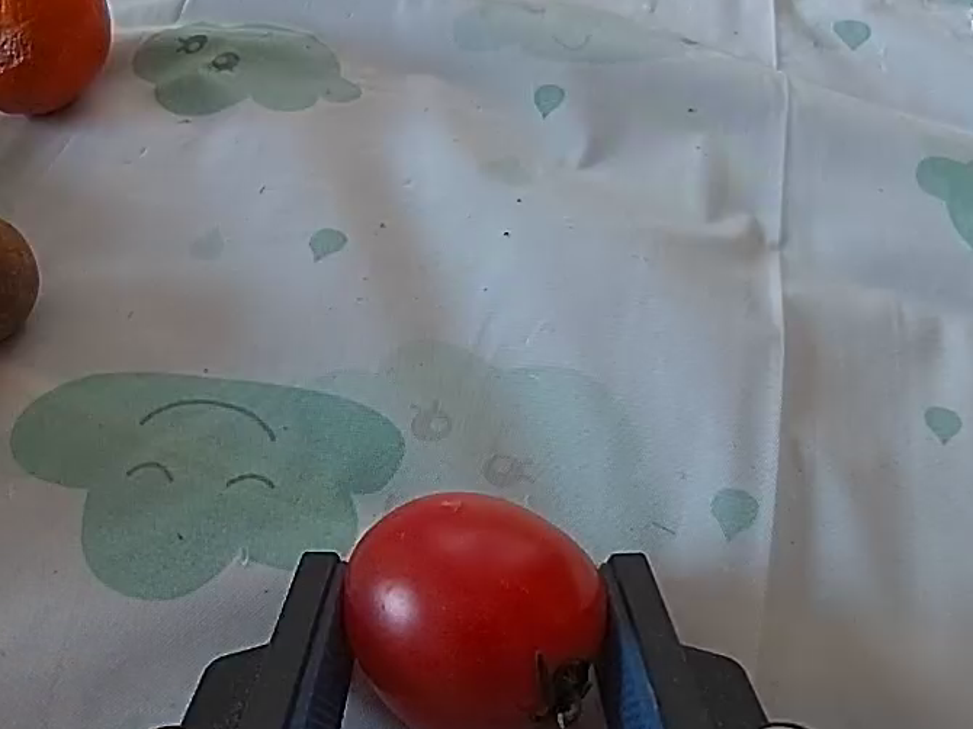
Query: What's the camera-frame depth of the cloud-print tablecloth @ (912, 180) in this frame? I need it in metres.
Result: approximately 0.189 m
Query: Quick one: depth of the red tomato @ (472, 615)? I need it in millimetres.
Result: approximately 100 mm
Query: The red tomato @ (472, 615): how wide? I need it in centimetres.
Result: approximately 2.8 cm
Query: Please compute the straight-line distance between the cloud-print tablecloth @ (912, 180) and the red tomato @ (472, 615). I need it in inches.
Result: approximately 6.1 in
